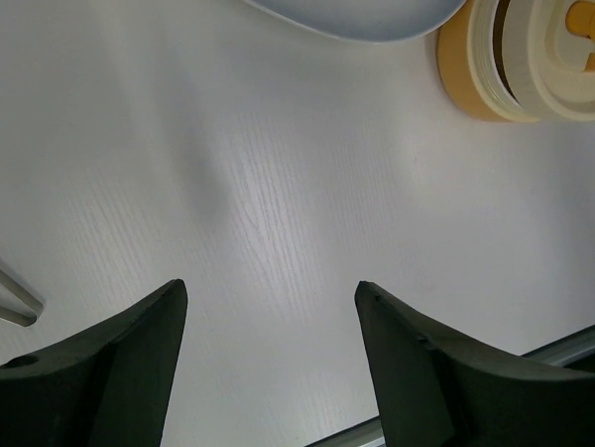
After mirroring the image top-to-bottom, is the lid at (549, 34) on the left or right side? right
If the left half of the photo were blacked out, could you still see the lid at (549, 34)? yes
